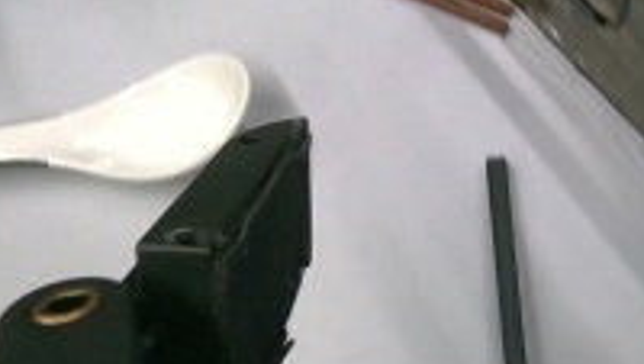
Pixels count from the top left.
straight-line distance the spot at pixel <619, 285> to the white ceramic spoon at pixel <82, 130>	170 millimeters.
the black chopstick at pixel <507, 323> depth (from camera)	185 millimeters.
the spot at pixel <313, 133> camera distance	230 millimeters.
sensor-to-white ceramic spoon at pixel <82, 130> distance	236 millimeters.
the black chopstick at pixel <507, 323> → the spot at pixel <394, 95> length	84 millimeters.
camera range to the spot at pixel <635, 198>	194 millimeters.
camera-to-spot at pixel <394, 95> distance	231 millimeters.
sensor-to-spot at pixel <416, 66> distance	234 millimeters.
